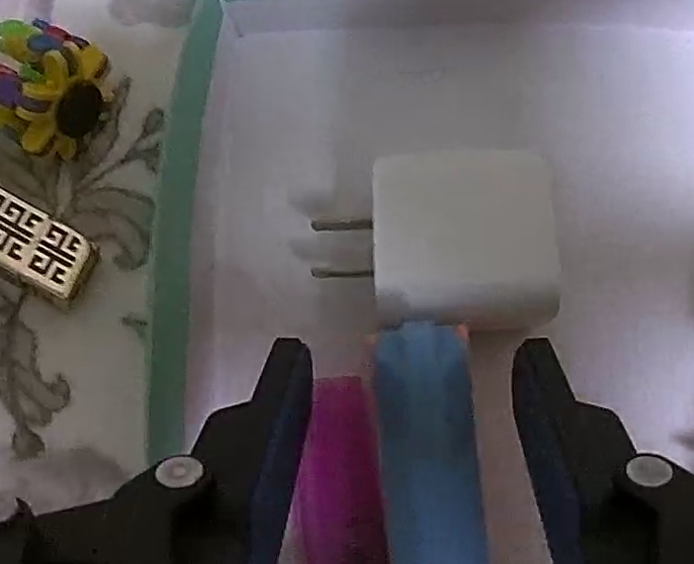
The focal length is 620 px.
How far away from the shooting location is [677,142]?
164mm

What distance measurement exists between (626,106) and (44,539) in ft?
0.59

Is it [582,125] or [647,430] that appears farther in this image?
[582,125]

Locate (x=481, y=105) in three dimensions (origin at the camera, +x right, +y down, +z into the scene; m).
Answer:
(0.039, -0.051, 0.172)

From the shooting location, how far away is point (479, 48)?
0.18 meters

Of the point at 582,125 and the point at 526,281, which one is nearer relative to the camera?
the point at 526,281

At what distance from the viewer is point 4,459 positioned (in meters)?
0.16

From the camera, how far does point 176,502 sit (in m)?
0.08

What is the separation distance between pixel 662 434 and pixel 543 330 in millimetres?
44

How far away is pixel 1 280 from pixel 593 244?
178 millimetres

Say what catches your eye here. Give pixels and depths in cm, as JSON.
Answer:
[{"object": "blue lighter", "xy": [434, 473], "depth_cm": 11.4}, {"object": "purple lighter", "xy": [344, 525], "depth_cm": 13.9}, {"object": "white charger", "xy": [461, 240], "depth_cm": 13.6}, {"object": "teal-rimmed tray", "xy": [182, 150], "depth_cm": 15.3}]

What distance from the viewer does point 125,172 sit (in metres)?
0.18

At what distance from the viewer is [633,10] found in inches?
6.60

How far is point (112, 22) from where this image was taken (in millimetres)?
194

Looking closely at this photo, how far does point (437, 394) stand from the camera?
0.12m

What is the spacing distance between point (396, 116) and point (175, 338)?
87 mm

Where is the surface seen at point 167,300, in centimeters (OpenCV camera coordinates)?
(-4.3, 0.5, 14.4)

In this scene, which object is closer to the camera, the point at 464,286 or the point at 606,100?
the point at 464,286
